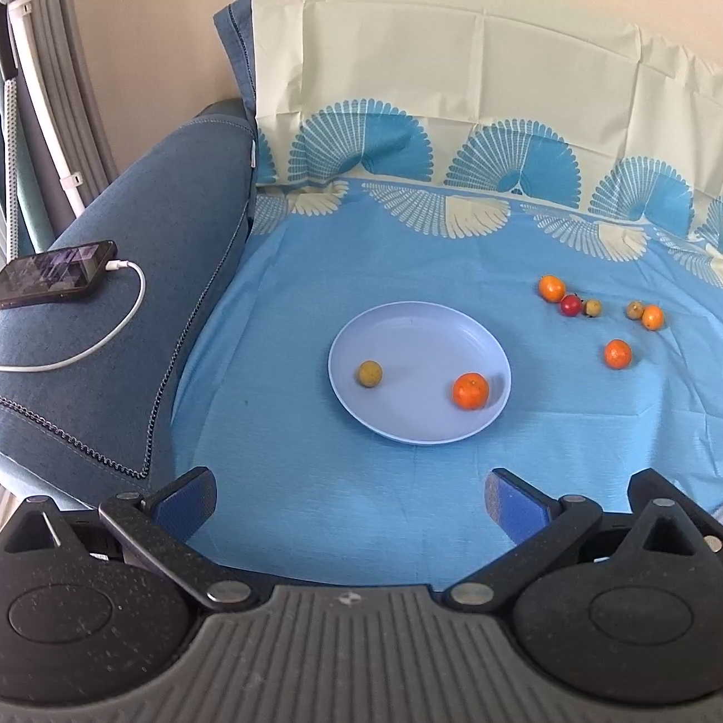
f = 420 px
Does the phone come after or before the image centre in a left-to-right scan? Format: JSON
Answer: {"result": "before"}
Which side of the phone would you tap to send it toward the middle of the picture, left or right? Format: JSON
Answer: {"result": "left"}
